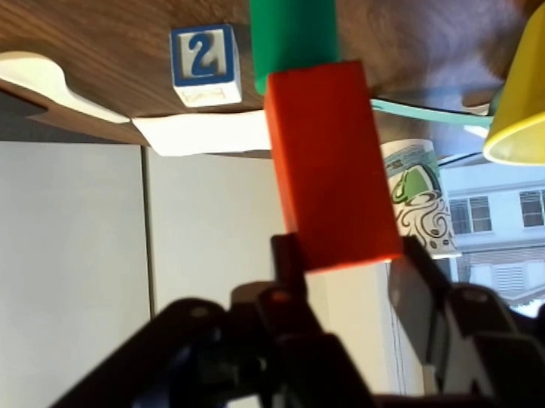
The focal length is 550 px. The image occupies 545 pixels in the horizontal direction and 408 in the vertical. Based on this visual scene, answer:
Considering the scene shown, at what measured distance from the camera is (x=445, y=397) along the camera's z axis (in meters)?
0.10

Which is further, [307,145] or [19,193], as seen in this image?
[19,193]

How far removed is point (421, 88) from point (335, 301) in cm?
157.0

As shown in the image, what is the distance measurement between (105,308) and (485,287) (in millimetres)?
1644

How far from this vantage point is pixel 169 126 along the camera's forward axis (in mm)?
424

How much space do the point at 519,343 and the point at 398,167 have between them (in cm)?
44.1

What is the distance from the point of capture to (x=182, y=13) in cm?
25.1

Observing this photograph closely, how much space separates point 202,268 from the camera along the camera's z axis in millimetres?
1775

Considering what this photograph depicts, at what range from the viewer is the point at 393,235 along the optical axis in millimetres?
158

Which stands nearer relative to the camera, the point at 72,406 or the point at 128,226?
the point at 72,406

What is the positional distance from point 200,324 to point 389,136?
0.44 metres

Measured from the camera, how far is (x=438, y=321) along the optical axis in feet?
0.44

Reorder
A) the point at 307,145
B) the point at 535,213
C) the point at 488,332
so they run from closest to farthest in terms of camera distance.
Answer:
the point at 488,332 → the point at 307,145 → the point at 535,213

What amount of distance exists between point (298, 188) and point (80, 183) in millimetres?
1600

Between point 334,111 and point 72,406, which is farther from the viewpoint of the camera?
point 334,111

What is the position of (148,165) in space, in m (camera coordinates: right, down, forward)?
(-0.395, -0.121, 1.734)

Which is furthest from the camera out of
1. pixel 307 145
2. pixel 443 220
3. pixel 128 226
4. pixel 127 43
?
pixel 128 226

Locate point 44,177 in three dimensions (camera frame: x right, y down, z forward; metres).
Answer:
(-0.670, -0.079, 1.595)

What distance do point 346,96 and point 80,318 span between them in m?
1.61

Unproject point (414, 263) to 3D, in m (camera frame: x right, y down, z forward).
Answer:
(0.038, 0.016, 0.149)

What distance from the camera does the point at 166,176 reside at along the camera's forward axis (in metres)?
1.76

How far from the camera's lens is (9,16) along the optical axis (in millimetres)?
239

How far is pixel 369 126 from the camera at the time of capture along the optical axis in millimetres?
163
